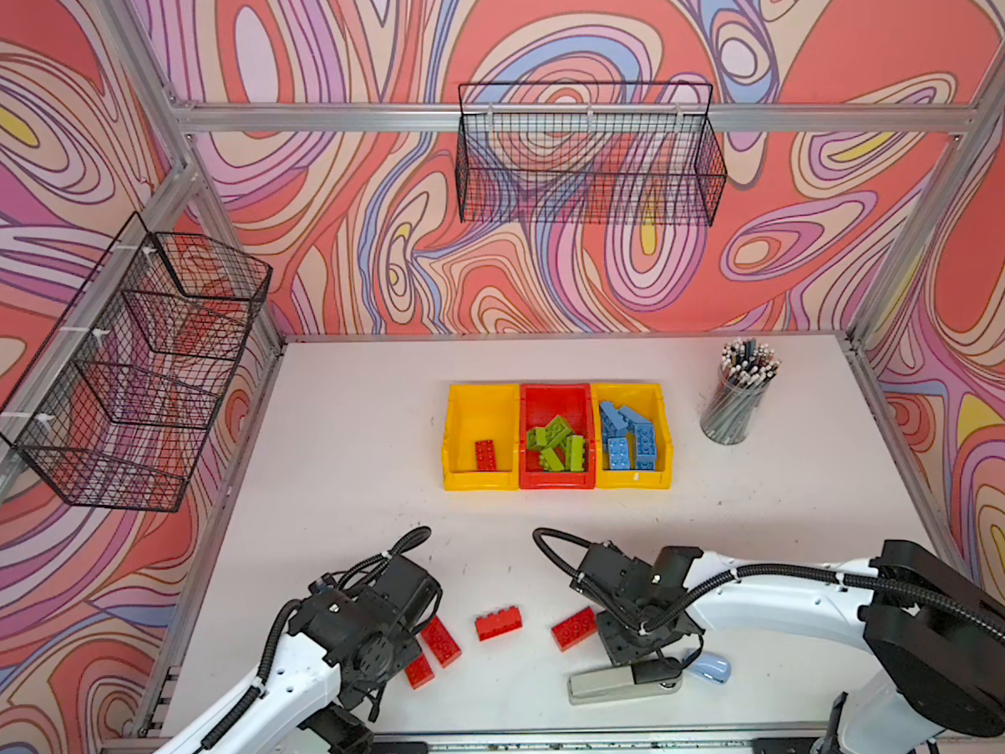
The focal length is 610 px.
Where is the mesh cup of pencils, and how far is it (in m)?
(748, 364), 0.953 m
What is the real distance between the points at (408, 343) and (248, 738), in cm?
87.9
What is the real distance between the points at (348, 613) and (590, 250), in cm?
78.7
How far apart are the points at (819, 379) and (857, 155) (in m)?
0.41
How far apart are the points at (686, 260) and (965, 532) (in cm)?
65.2
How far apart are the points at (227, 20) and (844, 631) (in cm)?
103.9
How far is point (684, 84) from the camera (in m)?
0.93
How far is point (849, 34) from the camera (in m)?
0.87
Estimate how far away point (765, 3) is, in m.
0.85
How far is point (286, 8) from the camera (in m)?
0.84
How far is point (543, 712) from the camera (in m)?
0.80
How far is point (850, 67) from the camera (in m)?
0.90
